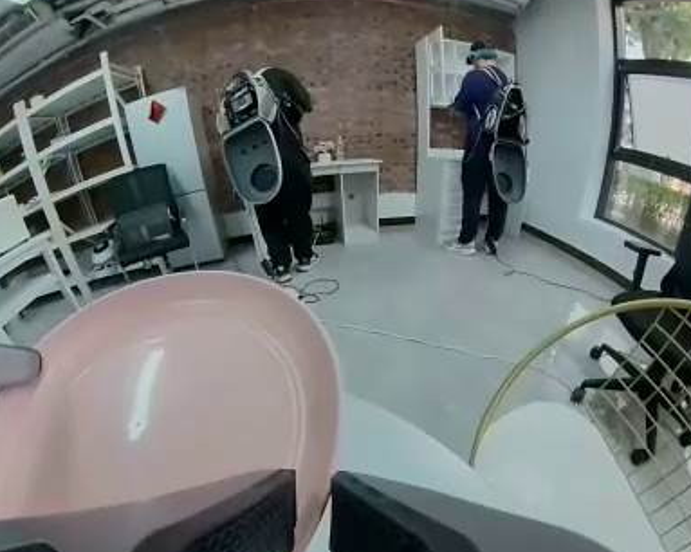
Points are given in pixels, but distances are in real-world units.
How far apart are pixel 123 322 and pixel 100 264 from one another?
113.04 inches

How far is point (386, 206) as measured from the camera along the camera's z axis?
3013 mm

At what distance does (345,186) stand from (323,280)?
1.15 m

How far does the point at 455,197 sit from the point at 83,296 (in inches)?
140.28

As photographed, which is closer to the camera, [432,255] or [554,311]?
[554,311]

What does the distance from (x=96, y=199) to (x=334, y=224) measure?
255.2cm

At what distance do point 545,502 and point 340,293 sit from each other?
5.035 feet

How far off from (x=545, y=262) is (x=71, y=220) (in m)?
4.73

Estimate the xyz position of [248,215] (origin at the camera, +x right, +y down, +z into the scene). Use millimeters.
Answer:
(-990, -651, 2777)

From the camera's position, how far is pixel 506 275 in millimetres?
1971

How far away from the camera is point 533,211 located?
2823mm

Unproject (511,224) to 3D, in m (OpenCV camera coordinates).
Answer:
(1.701, -0.580, 2.709)

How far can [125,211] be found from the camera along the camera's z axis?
5.698ft

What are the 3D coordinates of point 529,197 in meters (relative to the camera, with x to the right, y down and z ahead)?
(2.020, -0.934, 2.838)

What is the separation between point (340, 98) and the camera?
2524mm

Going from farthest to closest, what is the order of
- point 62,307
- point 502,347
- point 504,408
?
1. point 62,307
2. point 502,347
3. point 504,408

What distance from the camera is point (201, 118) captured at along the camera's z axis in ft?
7.24

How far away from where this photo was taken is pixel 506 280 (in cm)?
188.7

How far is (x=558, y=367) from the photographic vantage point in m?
1.11

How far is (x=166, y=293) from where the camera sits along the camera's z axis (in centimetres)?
17.9

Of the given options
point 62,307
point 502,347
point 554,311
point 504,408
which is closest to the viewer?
point 504,408

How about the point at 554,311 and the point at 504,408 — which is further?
the point at 554,311

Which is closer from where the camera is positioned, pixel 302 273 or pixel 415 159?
pixel 302 273
